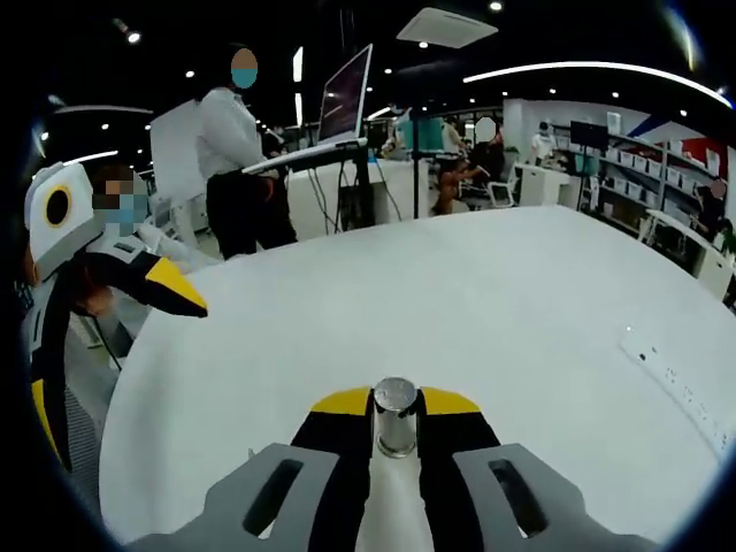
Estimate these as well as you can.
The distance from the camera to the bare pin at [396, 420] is 4.2 in.
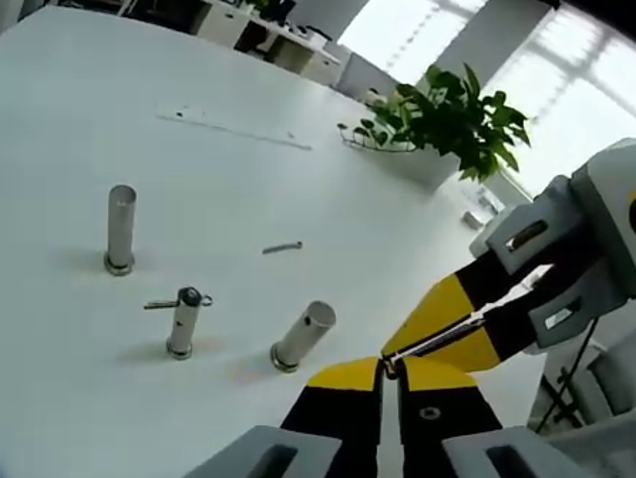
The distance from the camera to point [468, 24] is 86.5 in.
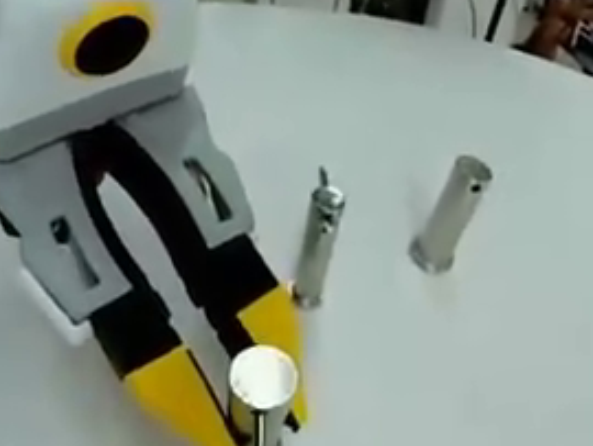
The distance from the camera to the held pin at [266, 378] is 4.8 in.
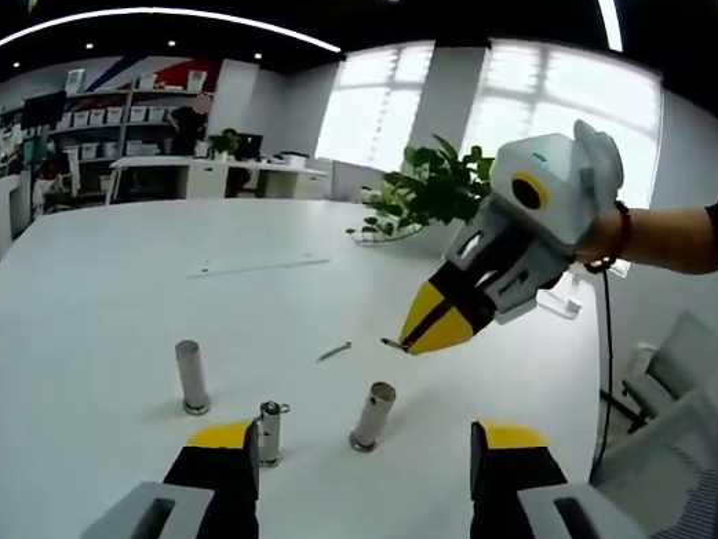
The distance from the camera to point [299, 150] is 181.8 in.
